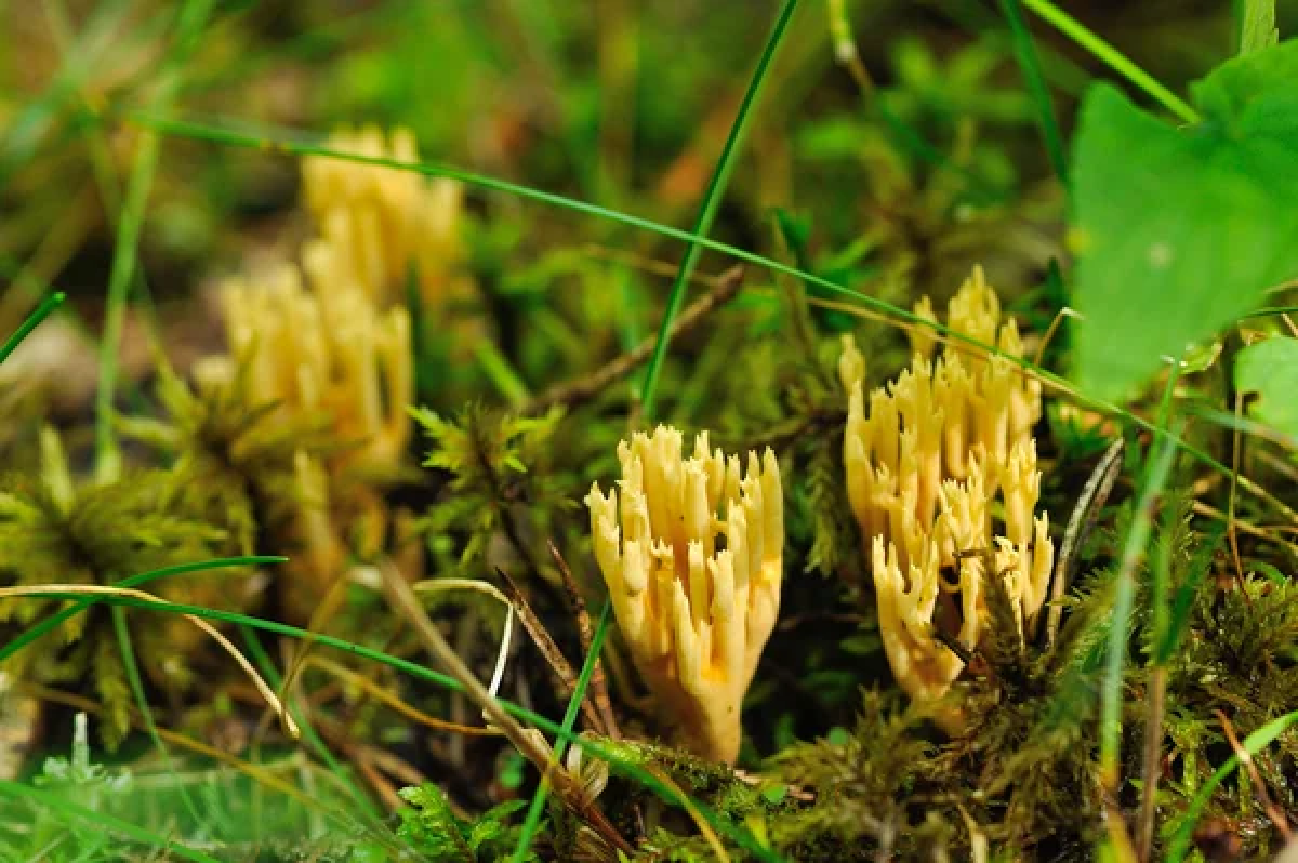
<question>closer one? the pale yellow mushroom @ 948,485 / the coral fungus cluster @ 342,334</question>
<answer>the pale yellow mushroom</answer>
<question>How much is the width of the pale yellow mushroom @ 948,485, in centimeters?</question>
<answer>2.6 cm</answer>
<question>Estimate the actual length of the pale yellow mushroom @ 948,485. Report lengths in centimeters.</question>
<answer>5.8 cm</answer>
